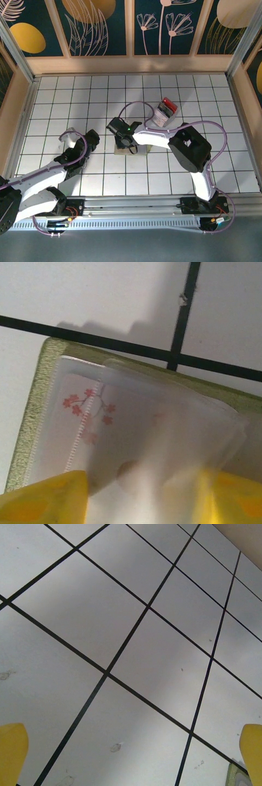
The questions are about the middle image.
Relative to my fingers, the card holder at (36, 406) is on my left.
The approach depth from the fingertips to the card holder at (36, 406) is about 18 millimeters.
